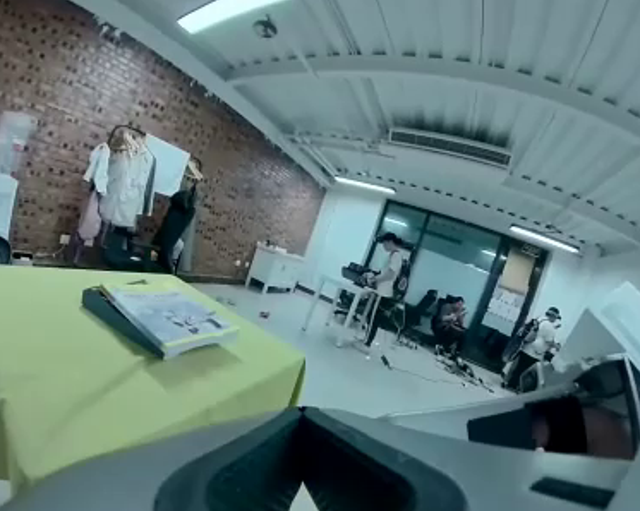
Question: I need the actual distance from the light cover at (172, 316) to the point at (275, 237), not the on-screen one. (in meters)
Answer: About 4.71 m apart.

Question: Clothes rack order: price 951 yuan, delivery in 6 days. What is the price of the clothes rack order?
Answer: The clothes rack order is priced at 951 yuan.

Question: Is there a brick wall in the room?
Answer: Yes, there is a brick wall on the left side of the room.

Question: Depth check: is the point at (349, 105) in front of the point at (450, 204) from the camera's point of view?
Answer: yes

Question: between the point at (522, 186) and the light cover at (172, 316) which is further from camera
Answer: The point at (522, 186) is further away.

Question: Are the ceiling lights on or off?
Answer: The ceiling lights are on.

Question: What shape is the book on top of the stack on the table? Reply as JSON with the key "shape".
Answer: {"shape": "rectangular"}

